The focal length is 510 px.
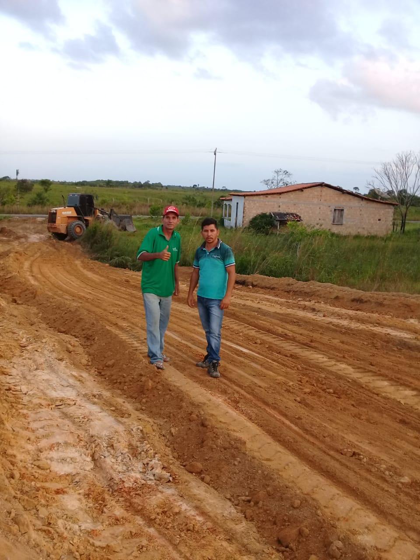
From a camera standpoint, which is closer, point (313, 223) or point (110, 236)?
point (110, 236)

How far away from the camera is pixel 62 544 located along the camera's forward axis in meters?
2.96

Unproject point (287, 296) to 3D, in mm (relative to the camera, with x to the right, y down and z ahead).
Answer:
(1744, 370, 11477)

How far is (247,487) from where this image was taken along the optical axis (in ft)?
12.5

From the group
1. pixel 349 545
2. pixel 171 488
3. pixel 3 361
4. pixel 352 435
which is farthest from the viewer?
pixel 3 361

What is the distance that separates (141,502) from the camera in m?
3.56

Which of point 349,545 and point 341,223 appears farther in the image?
point 341,223

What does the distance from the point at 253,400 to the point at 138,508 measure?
2059 mm

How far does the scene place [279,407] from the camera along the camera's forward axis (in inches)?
201

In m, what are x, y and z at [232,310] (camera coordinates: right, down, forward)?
(0.41, 0.58, 9.52)

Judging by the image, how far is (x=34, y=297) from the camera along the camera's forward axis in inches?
407

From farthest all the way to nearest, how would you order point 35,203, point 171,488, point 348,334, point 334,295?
point 35,203, point 334,295, point 348,334, point 171,488

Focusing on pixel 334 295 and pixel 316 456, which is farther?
pixel 334 295

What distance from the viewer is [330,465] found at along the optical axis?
160 inches

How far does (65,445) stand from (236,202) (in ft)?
93.9

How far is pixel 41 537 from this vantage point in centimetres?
295

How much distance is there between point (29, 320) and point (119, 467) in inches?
194

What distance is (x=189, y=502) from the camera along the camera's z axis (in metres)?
3.59

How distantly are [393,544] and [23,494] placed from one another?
2.42 metres

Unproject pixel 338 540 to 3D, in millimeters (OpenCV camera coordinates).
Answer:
(809, 1632, 3189)

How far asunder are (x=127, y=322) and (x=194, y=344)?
1638mm

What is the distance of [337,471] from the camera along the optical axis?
3.99 meters

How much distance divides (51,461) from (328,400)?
2876mm
